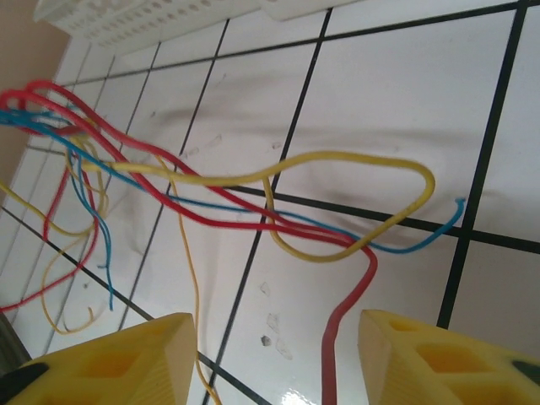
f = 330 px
**What's the distance from my viewpoint to the spot at column 271, row 95? [inches] Answer in JSON.**
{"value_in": 8.4}

**Please tell me the depth of the spot at column 74, row 220 as seen from the camera. [inches] Answer in JSON.**
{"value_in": 13.3}

**What's the camera's distance to the spot at column 416, row 265? [inches] Answer in JSON.**
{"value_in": 5.3}

**dist the spot at column 74, row 220 to the spot at column 137, row 31? [inches] Answer in JSON.**
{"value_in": 7.8}

**what is distance of the spot at column 389, row 135 to the camera
[inches] Answer in JSON.**
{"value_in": 6.2}

**Give me the depth of the spot at column 137, row 31. [inches] Answer in JSON.**
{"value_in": 12.4}

**dist the spot at column 214, row 29 to the spot at column 271, row 95? [inches] Answer in JSON.**
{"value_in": 4.3}

